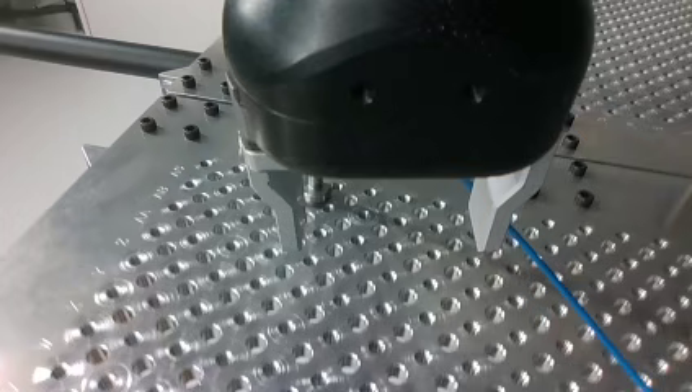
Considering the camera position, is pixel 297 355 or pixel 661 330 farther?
pixel 661 330

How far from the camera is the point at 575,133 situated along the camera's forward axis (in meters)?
0.348

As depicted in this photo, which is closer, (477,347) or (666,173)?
(477,347)

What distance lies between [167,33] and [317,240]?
163.4 cm

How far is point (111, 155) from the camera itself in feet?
0.980

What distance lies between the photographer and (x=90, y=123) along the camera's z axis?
152.3 cm

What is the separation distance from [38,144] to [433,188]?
1497mm

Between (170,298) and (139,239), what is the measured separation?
0.146 ft

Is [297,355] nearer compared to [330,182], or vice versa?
[297,355]

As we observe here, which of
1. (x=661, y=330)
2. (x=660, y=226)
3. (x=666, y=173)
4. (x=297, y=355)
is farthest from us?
(x=666, y=173)

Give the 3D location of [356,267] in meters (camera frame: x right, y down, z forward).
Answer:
(0.002, 0.027, 0.244)

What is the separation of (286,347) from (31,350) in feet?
0.330

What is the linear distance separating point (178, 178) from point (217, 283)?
85 millimetres

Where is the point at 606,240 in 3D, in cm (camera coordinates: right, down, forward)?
(13.7, 1.6, 26.8)

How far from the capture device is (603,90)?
1.303ft

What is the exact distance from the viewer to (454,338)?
0.215 meters

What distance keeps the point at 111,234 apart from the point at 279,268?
8.8 centimetres

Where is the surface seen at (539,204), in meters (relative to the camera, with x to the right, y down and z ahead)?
(0.109, -0.004, 0.287)

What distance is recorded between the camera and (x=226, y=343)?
20.5 cm

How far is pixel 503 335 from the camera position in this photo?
21.9 centimetres

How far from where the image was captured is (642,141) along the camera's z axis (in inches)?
13.57

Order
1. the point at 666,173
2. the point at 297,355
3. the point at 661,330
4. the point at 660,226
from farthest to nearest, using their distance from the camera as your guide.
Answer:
the point at 666,173 → the point at 660,226 → the point at 661,330 → the point at 297,355

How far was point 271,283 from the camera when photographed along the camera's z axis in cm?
23.3
